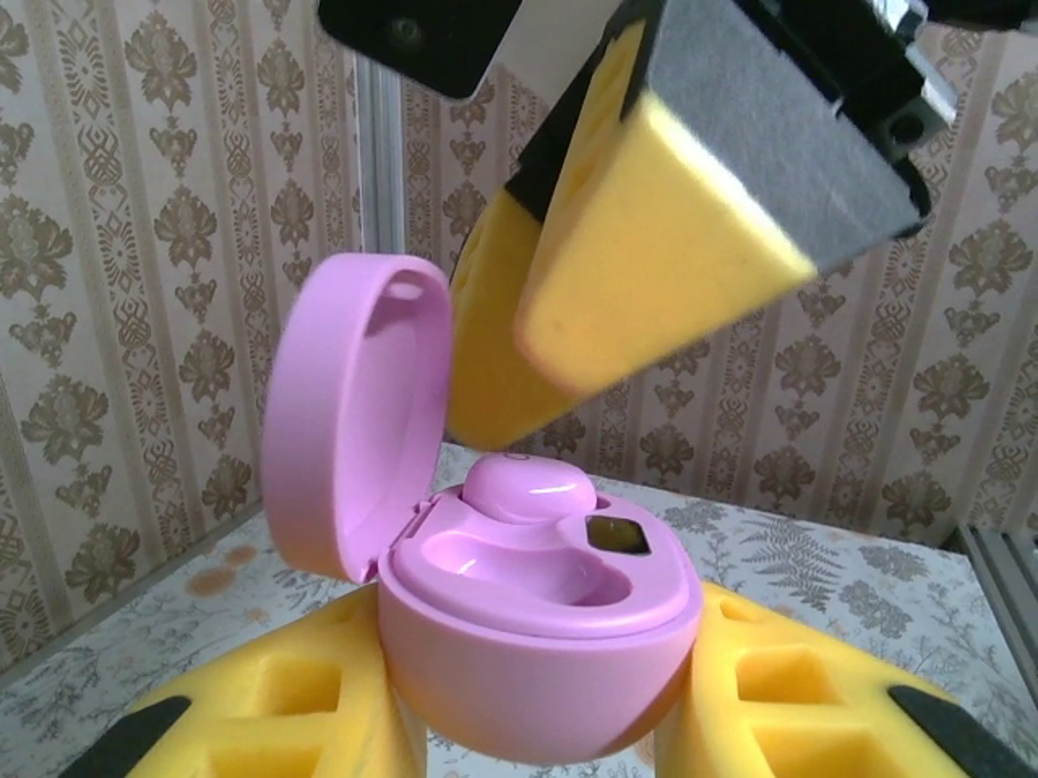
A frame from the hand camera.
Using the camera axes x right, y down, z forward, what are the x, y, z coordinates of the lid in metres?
-0.022, 0.000, 0.095
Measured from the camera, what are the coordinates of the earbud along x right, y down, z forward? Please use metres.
-0.002, 0.014, 0.093
